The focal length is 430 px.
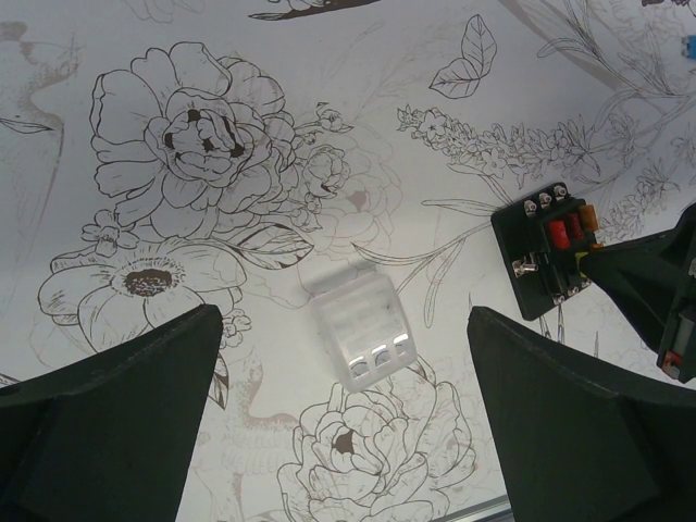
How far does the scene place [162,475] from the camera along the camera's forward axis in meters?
0.104

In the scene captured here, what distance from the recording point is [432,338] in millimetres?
287

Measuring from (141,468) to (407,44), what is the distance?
269 mm

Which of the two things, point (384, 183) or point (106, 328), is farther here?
point (384, 183)

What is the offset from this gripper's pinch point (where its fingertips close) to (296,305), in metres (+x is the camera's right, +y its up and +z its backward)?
(-0.025, -0.007, -0.104)

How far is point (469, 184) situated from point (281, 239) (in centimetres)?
13.6

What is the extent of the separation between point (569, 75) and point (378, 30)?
0.517 feet

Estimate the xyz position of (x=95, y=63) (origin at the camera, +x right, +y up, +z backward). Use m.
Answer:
(-0.127, 0.100, -0.211)

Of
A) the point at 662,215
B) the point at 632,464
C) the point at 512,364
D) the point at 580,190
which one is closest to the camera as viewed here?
the point at 632,464

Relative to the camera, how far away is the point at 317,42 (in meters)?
0.250

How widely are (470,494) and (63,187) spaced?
0.322 metres

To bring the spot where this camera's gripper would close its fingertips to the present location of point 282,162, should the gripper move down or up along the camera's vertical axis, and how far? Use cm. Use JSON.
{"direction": "up", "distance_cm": 7.6}

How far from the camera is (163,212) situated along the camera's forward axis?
0.226 meters

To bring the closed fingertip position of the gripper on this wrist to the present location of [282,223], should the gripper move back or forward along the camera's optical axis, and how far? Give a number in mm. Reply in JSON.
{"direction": "forward", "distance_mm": 98}

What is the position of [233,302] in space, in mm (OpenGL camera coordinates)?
(-65, -23, -241)

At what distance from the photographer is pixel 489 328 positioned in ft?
0.418

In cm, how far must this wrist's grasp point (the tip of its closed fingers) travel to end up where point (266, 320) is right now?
10.7

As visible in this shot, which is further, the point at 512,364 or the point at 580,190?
the point at 580,190

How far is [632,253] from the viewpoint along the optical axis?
24.4cm

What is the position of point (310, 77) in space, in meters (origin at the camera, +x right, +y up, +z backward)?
(-0.023, 0.109, -0.250)

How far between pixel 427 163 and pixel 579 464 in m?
0.226

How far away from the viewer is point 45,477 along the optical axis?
0.065 m

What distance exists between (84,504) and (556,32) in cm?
37.7

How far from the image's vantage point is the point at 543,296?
1.015ft

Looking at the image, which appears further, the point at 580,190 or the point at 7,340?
the point at 580,190

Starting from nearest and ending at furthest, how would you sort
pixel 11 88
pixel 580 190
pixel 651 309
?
pixel 11 88 < pixel 651 309 < pixel 580 190

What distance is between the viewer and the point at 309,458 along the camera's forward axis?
0.856 ft
